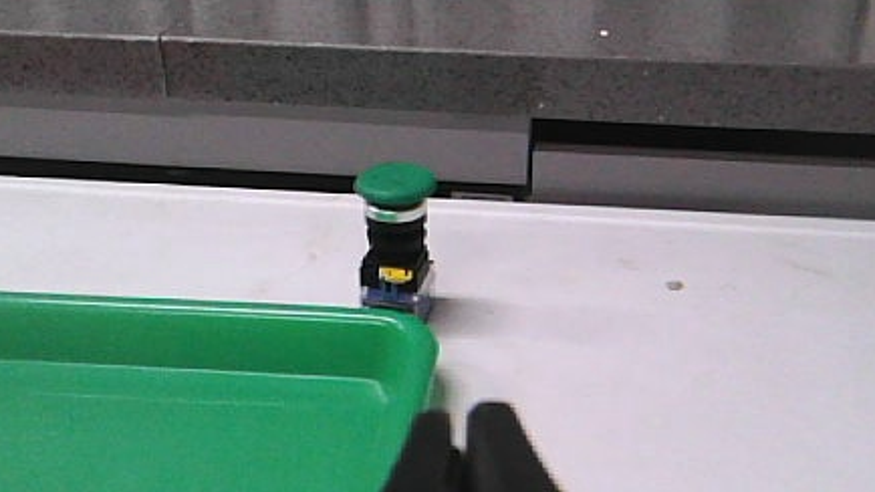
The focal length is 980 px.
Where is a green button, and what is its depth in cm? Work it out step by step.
Pixel: (392, 184)
Edge pixels: (355, 185), (436, 185)
Size in the image = 436 - 355 = 81 px
Actual size ≈ 3.7 cm
Distance = focal length · actual size / size in the image = 980 · 3.7 / 81 = 44.8 cm
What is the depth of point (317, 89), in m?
0.593
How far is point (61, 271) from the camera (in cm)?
53.6
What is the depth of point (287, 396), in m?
0.432
